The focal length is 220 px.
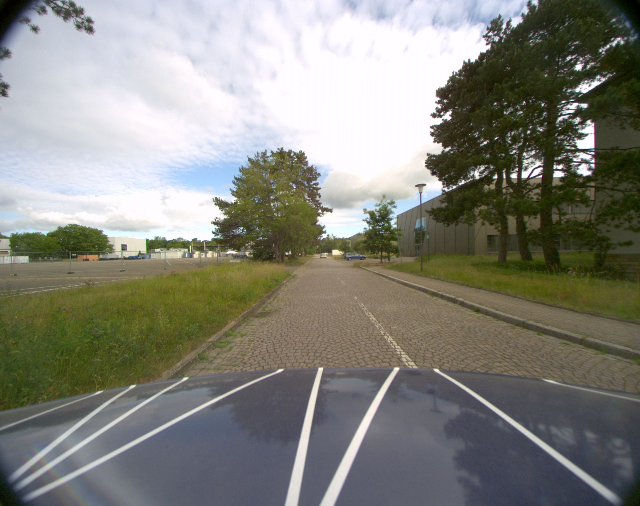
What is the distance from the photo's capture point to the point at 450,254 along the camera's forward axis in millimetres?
28769

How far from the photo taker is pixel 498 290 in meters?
7.84

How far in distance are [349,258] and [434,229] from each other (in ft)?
52.8

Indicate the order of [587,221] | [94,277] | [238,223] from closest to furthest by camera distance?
[587,221], [94,277], [238,223]

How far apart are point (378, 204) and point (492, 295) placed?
20.2m

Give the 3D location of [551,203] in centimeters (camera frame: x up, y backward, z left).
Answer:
(255, -1099, -1127)

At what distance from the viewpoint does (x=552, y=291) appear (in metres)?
6.44

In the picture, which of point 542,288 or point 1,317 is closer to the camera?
point 1,317

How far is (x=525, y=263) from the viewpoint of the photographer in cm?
1651

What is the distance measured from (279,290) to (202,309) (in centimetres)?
473

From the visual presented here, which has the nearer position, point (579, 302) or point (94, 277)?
point (579, 302)

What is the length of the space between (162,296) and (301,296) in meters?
4.57

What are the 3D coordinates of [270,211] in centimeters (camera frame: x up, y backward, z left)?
(591, -2999, 676)

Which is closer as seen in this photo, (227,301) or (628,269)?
(227,301)

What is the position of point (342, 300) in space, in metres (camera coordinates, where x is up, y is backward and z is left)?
(-1.53, -7.62, -0.71)

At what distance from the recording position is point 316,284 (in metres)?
12.0

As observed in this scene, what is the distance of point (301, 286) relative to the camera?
11.6m

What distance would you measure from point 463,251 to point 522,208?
66.9 feet

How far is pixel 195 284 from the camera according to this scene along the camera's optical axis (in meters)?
8.92

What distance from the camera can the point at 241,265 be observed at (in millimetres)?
13490

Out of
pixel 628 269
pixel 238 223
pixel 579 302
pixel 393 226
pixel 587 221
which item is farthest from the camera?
pixel 238 223

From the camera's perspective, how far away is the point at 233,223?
34.0 meters

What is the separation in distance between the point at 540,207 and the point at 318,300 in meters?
12.1
